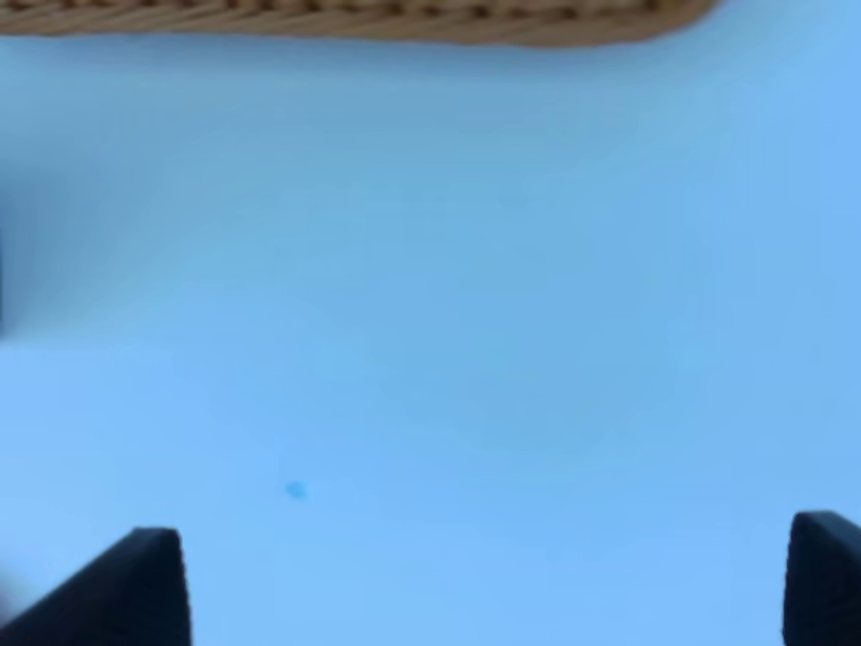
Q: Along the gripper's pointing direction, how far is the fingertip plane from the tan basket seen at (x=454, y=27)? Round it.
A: 9 in more.
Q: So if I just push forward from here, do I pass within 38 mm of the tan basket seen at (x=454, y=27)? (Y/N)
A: N
